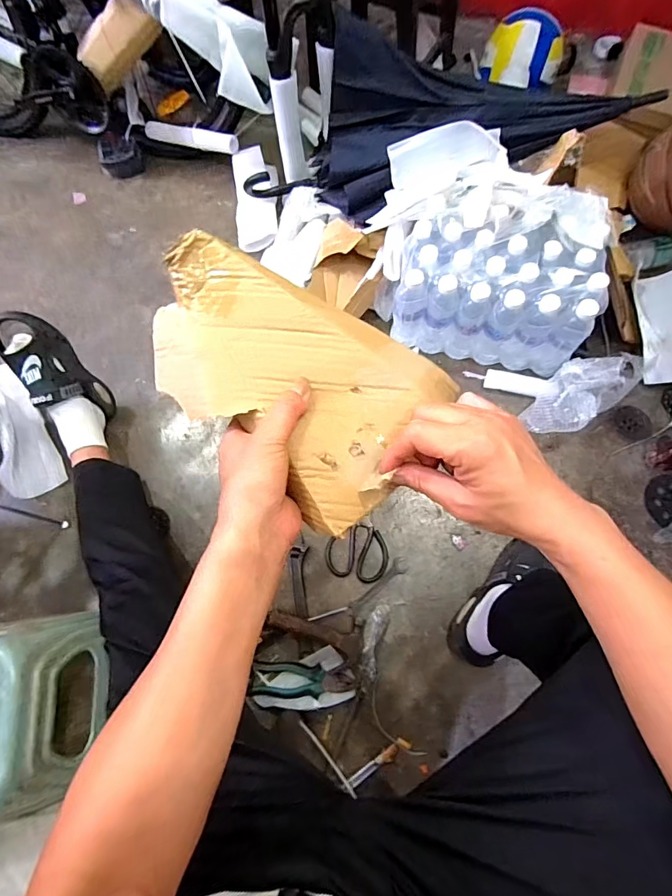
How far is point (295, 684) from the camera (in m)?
0.758
